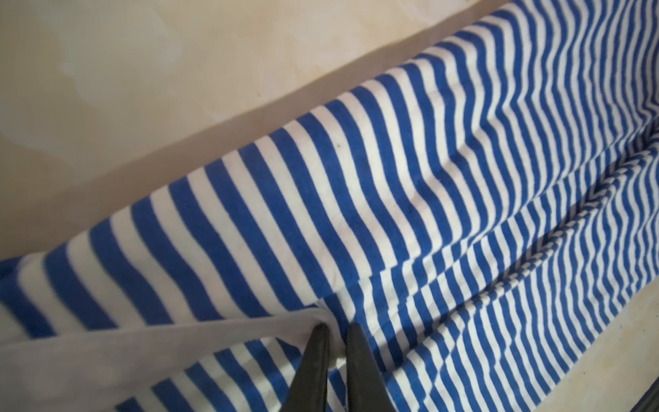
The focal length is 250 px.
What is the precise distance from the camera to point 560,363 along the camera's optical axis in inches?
5.87

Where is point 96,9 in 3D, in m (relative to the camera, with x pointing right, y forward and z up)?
(-0.057, 0.061, 0.045)

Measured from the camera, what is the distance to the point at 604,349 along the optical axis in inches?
7.88

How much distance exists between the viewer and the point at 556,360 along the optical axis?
0.486 ft

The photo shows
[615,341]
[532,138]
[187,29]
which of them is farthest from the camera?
[615,341]

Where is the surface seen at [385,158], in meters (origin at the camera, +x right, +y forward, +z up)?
(0.020, 0.084, 0.015)

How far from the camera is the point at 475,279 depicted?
0.380ft

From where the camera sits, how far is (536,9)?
0.094 metres

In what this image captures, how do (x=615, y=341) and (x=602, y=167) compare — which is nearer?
(x=602, y=167)

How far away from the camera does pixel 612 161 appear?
13.7 centimetres

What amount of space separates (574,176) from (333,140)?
13.7 cm

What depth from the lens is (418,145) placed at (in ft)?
0.287

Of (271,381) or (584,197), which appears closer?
(271,381)

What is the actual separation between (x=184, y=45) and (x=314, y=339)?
91mm

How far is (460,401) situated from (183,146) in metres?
0.165

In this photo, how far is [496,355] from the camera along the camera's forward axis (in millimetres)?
130

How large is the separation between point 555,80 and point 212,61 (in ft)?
0.468

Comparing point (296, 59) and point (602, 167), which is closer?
point (296, 59)

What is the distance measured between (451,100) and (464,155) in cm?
2.1

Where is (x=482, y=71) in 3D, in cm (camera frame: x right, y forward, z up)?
(5.8, 9.1, 4.8)

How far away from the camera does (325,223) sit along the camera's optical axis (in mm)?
81

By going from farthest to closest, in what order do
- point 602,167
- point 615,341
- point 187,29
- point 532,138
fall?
point 615,341
point 602,167
point 532,138
point 187,29
